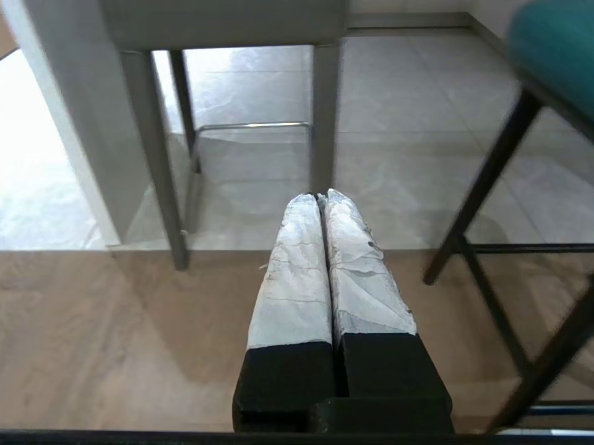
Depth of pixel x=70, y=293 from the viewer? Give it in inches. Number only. 36.1
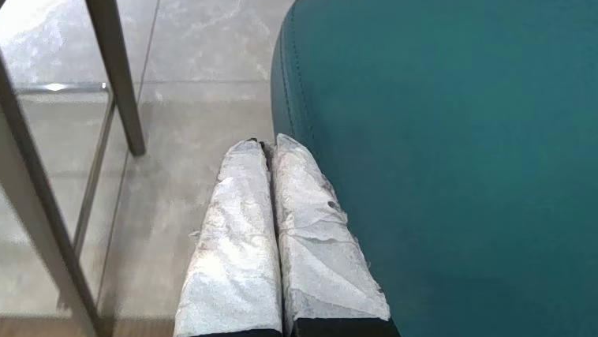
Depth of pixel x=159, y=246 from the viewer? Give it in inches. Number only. 34.0
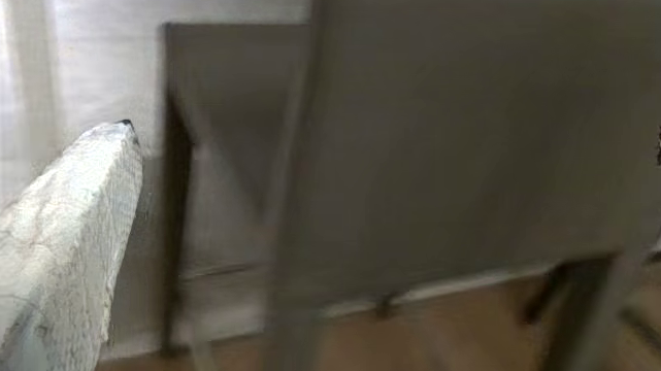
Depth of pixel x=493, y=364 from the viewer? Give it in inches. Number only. 46.5
